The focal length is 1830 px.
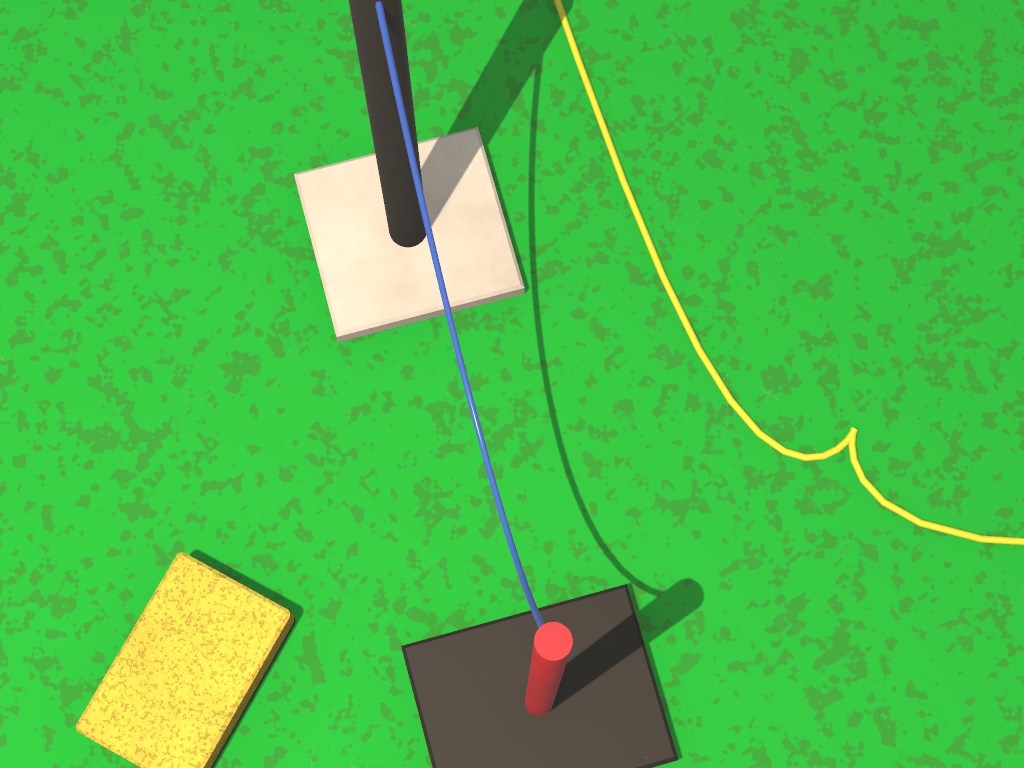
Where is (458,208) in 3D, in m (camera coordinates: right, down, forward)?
(-0.031, -0.101, 1.049)

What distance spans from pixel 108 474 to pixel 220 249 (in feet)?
0.474

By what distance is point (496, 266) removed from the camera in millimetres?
1040

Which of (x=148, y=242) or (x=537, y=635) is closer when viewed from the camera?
(x=537, y=635)

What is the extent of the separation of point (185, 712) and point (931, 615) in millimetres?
407

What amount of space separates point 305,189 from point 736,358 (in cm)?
26.5

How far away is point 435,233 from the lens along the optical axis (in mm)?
1045

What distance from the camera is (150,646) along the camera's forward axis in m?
0.969

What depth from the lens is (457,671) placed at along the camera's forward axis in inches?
38.65

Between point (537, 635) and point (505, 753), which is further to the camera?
point (505, 753)

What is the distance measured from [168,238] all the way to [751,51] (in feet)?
1.186

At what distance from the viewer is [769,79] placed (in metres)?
1.086

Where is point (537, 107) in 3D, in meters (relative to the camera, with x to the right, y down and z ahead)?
(0.015, -0.163, 1.081)

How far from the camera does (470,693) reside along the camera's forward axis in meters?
0.979

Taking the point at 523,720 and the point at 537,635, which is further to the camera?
the point at 523,720

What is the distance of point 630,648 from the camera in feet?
3.233

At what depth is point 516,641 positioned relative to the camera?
0.986 m
